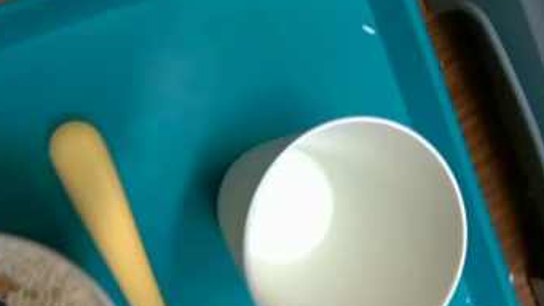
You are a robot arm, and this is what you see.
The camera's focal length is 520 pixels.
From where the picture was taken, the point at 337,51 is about 25cm away.
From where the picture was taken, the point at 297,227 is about 23cm away.
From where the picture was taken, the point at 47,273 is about 21cm away.
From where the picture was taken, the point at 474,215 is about 26cm away.
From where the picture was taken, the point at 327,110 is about 25cm away.
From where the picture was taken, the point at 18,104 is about 21cm away.
